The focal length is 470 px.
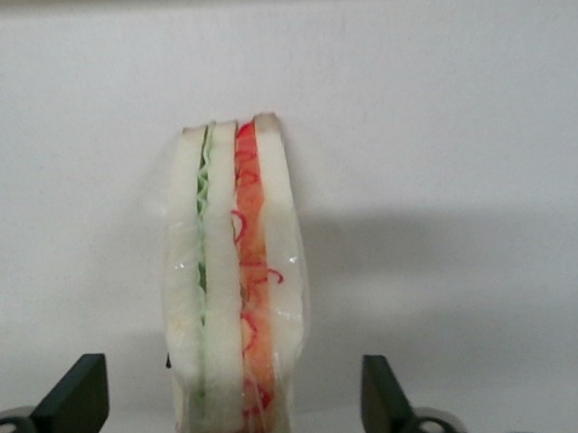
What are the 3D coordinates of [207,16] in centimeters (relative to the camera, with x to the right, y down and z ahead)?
(-3.8, -9.3, 21.6)

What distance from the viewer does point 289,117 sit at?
225 mm

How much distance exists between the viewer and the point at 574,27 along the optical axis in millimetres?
226

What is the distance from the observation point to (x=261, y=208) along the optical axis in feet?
0.57

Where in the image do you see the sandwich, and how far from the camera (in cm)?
(233, 269), 16.5 cm

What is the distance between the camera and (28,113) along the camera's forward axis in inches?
8.61

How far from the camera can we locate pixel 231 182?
18.4 centimetres

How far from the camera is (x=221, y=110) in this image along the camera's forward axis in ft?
0.73

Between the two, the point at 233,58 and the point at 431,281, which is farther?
the point at 431,281

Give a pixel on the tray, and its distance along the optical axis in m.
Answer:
[464,160], 0.233 m

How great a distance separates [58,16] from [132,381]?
18.3cm

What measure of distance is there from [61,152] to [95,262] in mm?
56

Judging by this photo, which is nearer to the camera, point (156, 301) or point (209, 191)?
point (209, 191)

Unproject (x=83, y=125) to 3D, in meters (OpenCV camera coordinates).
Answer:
(-0.098, -0.044, 0.221)

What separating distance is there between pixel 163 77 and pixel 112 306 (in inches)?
4.59

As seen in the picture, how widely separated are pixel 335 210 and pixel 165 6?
0.12 meters

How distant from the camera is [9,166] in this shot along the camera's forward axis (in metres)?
0.22

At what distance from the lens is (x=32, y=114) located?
0.22m
